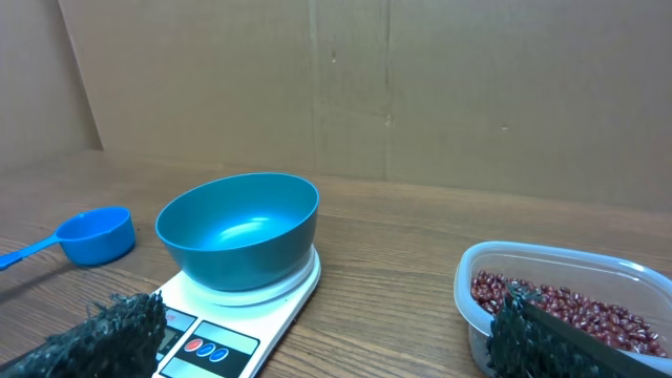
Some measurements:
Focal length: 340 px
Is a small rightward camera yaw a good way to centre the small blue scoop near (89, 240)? no
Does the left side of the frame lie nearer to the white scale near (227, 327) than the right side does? yes
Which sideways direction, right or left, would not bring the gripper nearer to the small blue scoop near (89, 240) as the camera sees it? right
